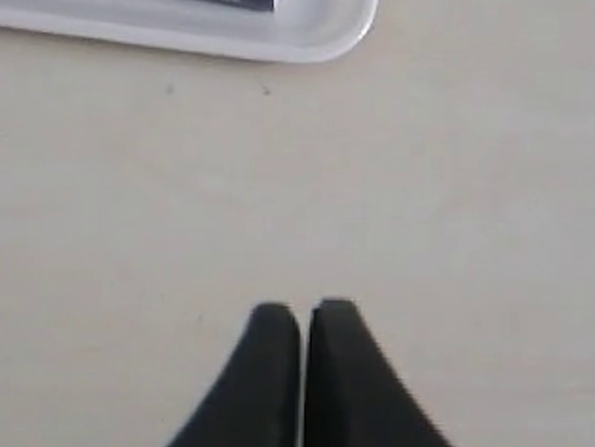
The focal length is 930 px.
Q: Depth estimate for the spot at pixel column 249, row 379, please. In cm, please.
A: I'd say 9.6cm.
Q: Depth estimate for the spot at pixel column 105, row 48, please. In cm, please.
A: I'd say 38.3cm.
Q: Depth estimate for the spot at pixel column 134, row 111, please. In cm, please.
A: I'd say 37.6cm.
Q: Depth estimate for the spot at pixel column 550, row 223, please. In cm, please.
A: I'd say 36.5cm.
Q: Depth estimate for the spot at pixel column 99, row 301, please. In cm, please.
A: I'd say 35.8cm.
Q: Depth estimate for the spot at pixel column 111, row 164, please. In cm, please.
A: I'd say 37.1cm.
